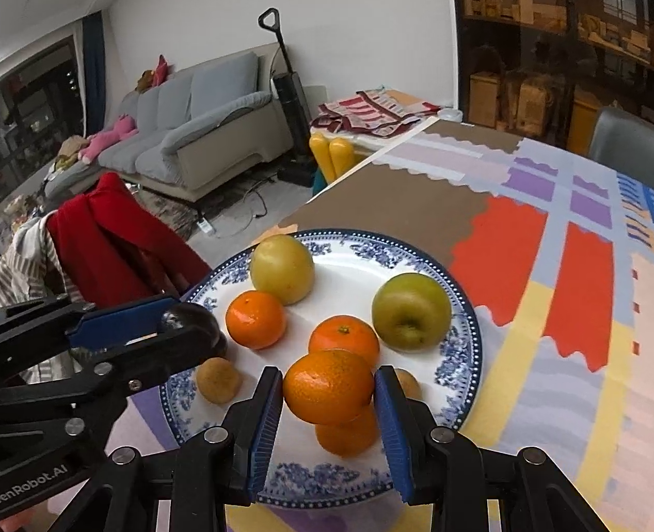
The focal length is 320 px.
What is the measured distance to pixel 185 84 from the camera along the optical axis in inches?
84.58

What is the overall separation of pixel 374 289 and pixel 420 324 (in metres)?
0.07

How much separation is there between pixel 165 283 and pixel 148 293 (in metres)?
0.10

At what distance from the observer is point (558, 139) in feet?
2.86

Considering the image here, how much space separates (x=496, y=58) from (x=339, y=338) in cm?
129.5

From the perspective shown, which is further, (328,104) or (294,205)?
(294,205)

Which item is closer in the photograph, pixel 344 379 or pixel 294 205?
pixel 344 379

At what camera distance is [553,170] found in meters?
0.36

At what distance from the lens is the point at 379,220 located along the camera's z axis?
0.31 metres

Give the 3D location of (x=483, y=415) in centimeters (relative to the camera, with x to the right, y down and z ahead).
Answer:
(9.2, 8.5, 15.5)

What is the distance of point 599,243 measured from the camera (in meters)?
0.24

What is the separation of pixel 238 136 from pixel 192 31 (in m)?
1.41

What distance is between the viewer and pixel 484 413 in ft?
0.51

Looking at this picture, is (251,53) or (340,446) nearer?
(340,446)

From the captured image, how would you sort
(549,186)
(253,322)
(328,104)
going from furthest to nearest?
1. (328,104)
2. (549,186)
3. (253,322)

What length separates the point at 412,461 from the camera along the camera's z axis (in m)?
0.07

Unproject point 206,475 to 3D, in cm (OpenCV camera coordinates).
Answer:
(-2.8, 4.8, 5.8)

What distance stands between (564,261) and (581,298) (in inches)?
1.76

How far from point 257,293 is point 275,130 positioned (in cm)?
195.4

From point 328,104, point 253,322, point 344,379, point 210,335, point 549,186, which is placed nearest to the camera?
point 344,379

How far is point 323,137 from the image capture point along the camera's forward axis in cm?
117.3

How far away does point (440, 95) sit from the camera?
4.339 ft

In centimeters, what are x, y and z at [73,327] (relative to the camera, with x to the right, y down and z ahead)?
(-12.2, 2.6, 11.5)
